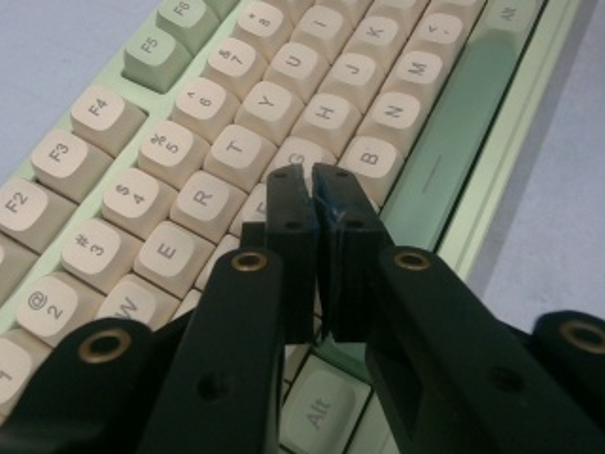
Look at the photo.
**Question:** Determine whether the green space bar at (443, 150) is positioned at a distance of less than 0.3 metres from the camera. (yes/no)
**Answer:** Yes

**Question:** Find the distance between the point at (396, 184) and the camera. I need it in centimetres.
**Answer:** Depth: 12.6 centimetres.

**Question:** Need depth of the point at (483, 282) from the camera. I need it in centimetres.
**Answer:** Looks like 13.5 centimetres.

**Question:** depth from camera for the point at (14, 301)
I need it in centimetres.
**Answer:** Around 11.3 centimetres.

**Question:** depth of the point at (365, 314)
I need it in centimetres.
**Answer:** That's 7.5 centimetres.

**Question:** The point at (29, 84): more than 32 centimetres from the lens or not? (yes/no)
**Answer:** No

